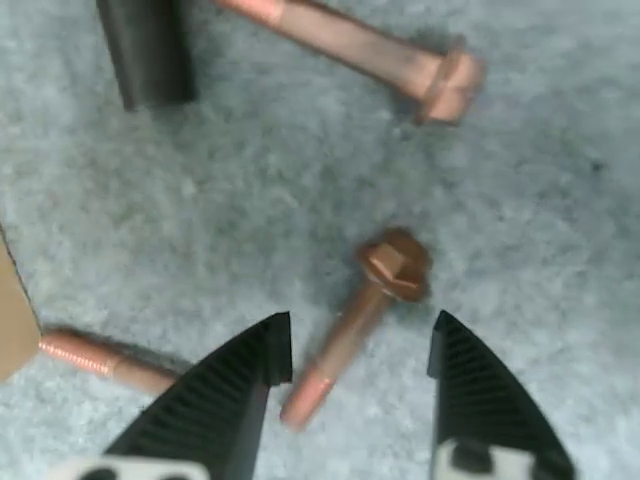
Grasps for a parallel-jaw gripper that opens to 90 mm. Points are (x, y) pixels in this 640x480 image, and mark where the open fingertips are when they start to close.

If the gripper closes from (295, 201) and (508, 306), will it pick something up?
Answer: Yes

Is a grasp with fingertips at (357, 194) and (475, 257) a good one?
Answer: No

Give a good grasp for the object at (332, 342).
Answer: [[332, 245], [446, 300]]

